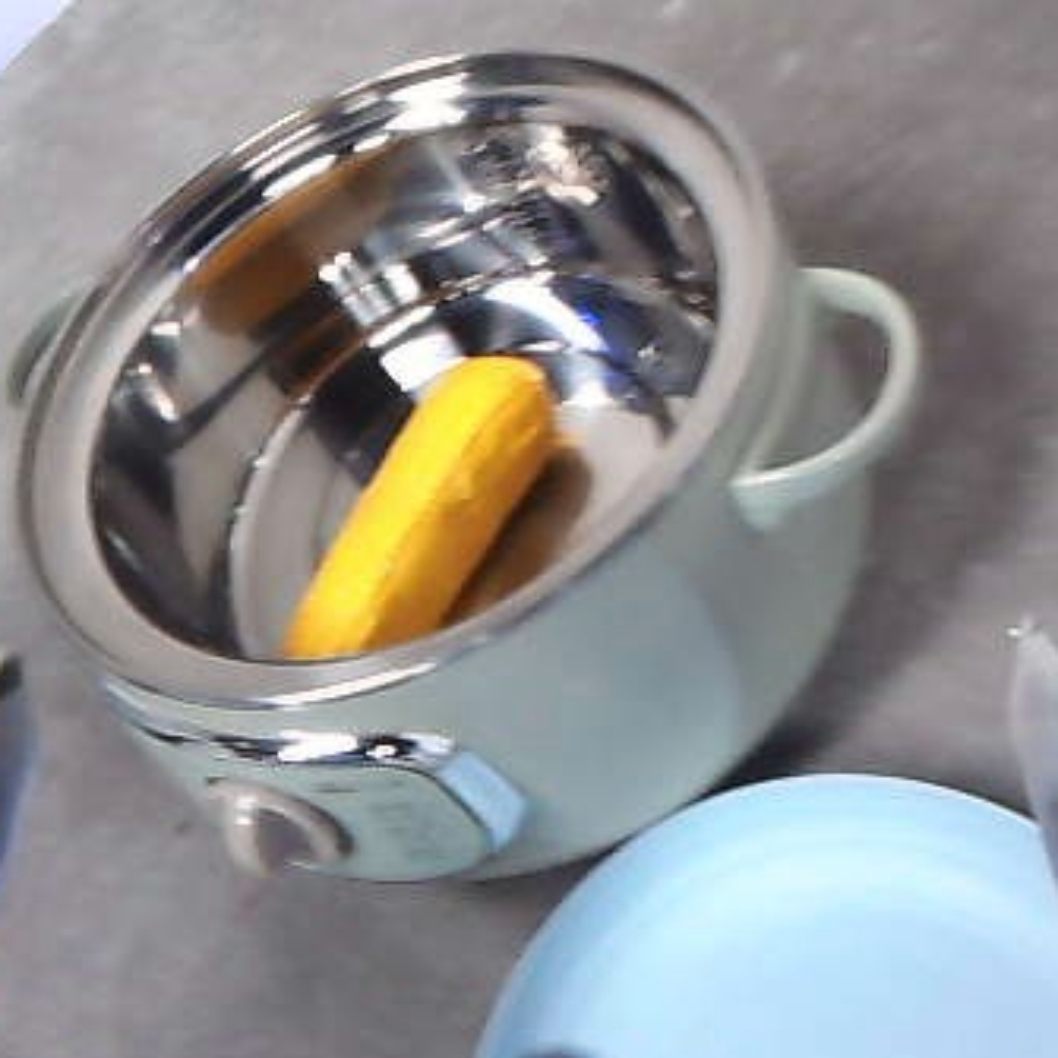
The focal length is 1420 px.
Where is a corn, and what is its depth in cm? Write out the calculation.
Pixel: (421, 503)
Edge pixels: (371, 484), (485, 558)
Size in the image = sqrt((485 - 371)**2 + (558 - 484)**2) = 136 px
Actual size ~ 4.3 cm
Distance from the camera = focal length * actual size / size in the image = 1420 * 4.3 / 136 = 44.9 cm
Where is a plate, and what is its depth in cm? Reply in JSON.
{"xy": [825, 993], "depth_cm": 38.3}
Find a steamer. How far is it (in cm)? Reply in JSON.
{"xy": [544, 709], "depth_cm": 35.7}
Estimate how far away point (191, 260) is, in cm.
47.8
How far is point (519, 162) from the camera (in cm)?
47.2
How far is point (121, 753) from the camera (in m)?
0.527
